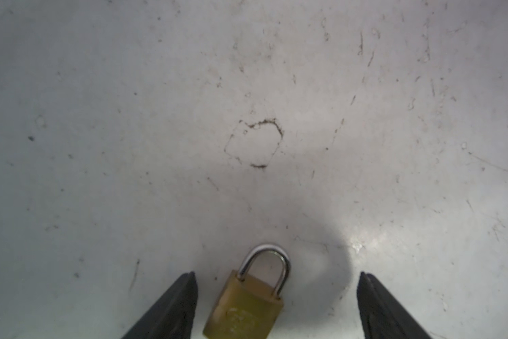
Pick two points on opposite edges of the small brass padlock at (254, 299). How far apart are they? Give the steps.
Actual size ≈ 2.4 cm
Edge pixels: (225, 285), (279, 312)
Apparent size = √((279 − 225)² + (312 − 285)²) = 60 px
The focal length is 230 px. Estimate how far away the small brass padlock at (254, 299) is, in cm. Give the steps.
Distance from the camera = focal length × actual size / apparent size = 230 × 2.4 / 60 = 9.2 cm
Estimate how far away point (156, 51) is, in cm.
9.1
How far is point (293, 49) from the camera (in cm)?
9.5
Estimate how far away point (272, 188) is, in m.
0.099
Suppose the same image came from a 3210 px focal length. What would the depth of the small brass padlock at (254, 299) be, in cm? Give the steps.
Distance from the camera = focal length × actual size / apparent size = 3210 × 2.4 / 60 = 128.4 cm
